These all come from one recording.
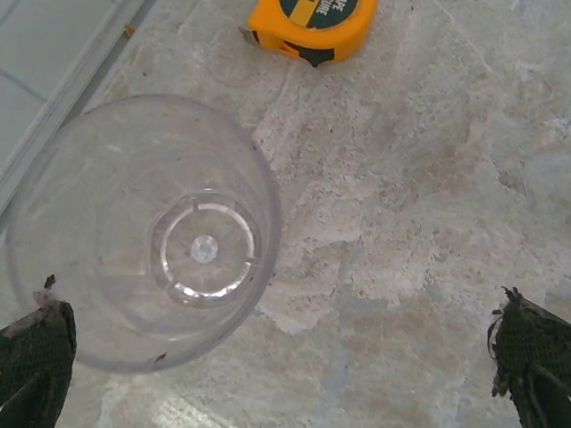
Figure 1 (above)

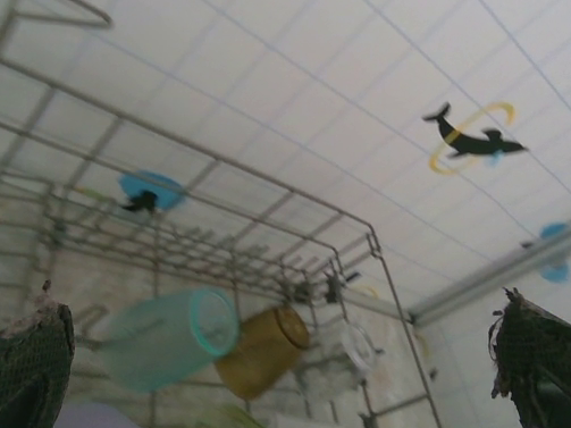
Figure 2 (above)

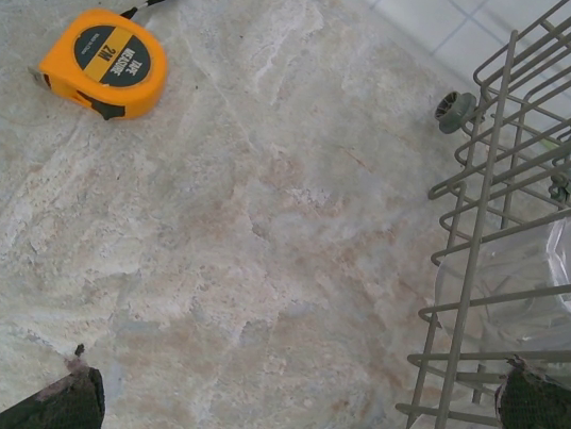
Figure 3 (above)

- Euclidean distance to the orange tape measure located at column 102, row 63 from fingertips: 226 mm.
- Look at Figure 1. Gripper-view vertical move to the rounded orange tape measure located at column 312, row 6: Up.
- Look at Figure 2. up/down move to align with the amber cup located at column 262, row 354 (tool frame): Down by 276 mm.
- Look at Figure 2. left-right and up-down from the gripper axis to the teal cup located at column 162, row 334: Left by 95 mm, then down by 202 mm.
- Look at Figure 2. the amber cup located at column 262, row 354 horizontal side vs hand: Left.
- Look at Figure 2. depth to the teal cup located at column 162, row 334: 351 mm.
